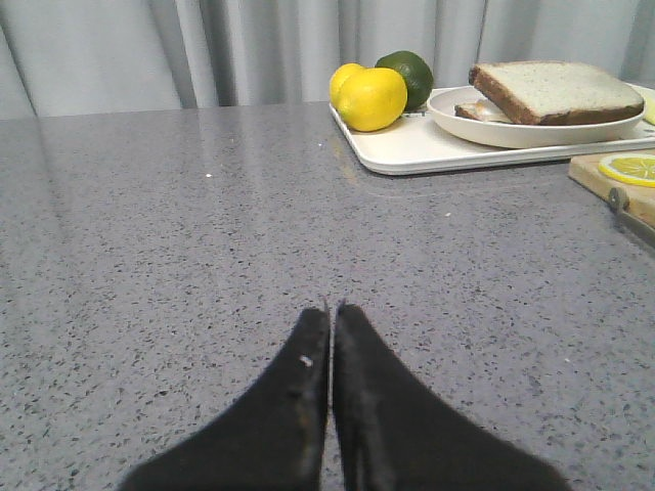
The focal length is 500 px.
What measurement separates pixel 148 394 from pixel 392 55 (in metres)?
0.495

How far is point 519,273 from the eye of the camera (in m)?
0.271

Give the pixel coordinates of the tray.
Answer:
(409, 153)

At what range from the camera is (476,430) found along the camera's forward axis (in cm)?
6.9

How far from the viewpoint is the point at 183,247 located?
322 millimetres

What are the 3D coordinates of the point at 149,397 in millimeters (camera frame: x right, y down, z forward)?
(-72, 70, 203)

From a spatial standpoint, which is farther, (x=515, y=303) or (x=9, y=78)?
(x=9, y=78)

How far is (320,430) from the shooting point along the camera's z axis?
8.5cm

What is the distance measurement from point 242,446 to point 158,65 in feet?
2.154

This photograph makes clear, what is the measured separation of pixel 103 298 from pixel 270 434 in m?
0.234

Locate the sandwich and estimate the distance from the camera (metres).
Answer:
(555, 92), 0.453 metres

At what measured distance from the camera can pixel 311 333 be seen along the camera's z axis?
4.06 inches

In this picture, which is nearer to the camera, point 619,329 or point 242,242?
point 619,329

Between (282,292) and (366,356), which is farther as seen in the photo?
(282,292)

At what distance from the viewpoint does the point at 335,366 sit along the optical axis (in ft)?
0.349

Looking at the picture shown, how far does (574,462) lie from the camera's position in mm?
167

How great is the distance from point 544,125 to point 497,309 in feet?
0.769

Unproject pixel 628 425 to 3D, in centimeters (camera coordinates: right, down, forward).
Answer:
(10.6, 7.2, 17.9)

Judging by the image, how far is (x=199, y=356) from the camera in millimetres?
224
